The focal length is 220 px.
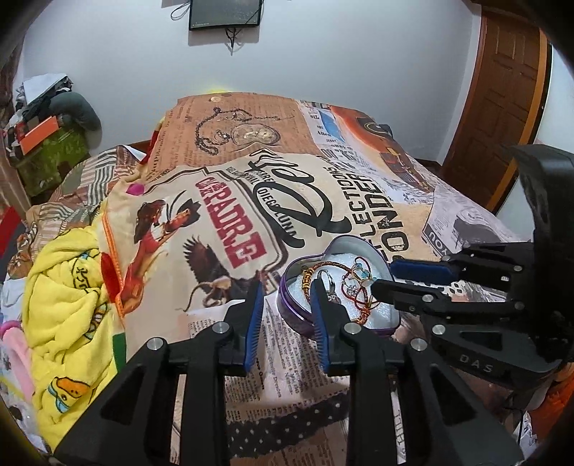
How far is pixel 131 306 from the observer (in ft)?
0.719

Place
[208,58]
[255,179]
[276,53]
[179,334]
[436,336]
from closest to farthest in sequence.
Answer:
[436,336] → [179,334] → [255,179] → [208,58] → [276,53]

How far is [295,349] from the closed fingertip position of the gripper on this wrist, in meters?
0.062

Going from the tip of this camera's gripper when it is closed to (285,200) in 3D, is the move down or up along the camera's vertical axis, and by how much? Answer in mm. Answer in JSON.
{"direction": "up", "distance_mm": 71}

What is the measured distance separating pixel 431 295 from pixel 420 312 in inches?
0.61

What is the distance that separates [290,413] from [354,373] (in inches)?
4.13

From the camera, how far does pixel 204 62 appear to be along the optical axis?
37.19 inches

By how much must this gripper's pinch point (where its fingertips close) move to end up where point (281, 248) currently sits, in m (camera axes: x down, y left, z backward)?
(-0.017, 0.006, -0.095)

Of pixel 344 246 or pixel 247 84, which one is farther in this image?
pixel 247 84

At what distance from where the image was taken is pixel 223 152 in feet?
1.503

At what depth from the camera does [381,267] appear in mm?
187

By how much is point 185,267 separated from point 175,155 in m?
0.318

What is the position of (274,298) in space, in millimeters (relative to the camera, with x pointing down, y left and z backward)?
(59, 12, -187)

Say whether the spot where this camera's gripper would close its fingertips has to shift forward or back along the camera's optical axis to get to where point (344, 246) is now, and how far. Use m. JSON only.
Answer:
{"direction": "forward", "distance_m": 0.072}

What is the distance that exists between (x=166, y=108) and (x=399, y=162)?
1.342 meters

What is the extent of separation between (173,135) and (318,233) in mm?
431

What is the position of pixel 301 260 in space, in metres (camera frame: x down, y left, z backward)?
(0.024, -0.011, -0.183)

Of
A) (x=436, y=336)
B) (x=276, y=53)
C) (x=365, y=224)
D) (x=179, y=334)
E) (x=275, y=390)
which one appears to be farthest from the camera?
(x=276, y=53)

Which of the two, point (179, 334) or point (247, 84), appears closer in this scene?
point (179, 334)

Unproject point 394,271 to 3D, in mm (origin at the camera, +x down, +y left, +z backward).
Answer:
(33, -87, -163)

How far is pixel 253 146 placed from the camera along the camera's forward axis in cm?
48.6

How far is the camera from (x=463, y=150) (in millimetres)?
1481

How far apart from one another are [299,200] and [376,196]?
0.117 m

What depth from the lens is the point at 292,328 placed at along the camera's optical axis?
0.541 ft

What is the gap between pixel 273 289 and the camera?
0.643ft

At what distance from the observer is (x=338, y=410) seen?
12.0 cm
